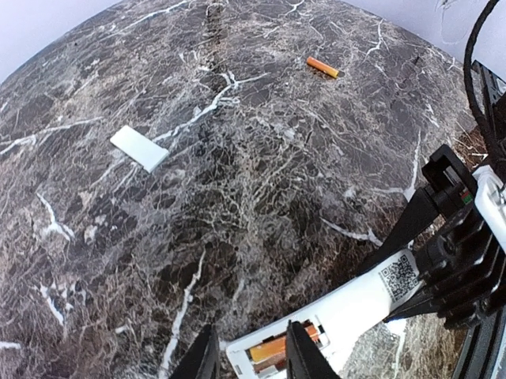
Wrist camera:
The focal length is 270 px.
The side of the gripper that the small orange-red cylindrical battery at (313, 62) is on is the right.
The small white rectangle at (141, 149) lies roughly 20cm from the fingertips.
Relative to where the jaws point in the wrist view, the small orange-red cylindrical battery at (313, 62) is 11cm up.
The approach-axis offset between the TCP and the small orange-red cylindrical battery at (313, 62) is 28cm.
